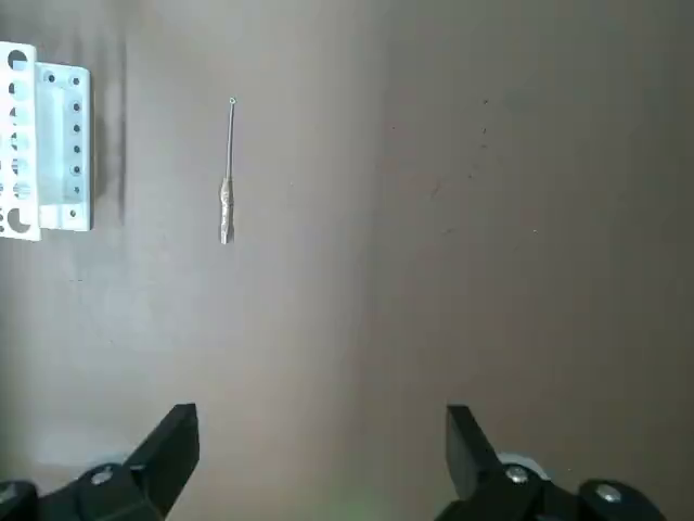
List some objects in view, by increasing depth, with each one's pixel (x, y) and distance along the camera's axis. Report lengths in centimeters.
white perforated rack: [46, 112], 53.8 cm
silver metal tool: [227, 231], 58.3 cm

